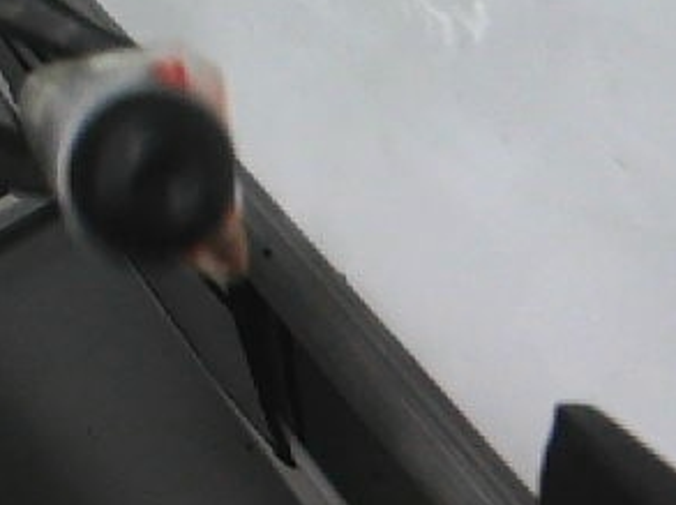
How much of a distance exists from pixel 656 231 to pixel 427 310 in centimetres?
5.8

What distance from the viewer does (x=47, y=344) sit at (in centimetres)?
125.4

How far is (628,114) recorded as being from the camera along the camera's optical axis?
0.788ft

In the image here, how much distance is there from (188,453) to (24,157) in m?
1.02

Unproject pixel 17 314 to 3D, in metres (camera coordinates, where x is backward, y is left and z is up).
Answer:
(-1.281, 0.368, -0.072)

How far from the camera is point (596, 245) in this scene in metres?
0.24

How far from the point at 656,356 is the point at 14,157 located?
135 mm

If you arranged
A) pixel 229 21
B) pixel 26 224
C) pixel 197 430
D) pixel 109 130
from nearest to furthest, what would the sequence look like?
pixel 109 130 < pixel 229 21 < pixel 197 430 < pixel 26 224

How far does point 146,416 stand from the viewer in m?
1.19

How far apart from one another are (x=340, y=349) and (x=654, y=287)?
0.261 ft

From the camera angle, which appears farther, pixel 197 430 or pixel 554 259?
pixel 197 430

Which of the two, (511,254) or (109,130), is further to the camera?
(511,254)

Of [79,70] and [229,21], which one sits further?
[229,21]

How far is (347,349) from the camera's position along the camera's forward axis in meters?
0.28

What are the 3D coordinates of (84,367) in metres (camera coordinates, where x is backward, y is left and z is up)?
(-1.229, 0.278, -0.126)

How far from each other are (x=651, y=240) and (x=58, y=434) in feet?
3.49

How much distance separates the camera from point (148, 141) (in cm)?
9.3

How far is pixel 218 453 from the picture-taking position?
1.14 metres

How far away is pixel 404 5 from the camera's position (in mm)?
277

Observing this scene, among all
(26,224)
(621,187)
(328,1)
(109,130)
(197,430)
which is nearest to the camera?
(109,130)

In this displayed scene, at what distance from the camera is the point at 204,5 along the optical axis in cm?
32.1

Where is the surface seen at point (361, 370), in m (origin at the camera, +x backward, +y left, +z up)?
(-0.276, -0.005, -0.028)
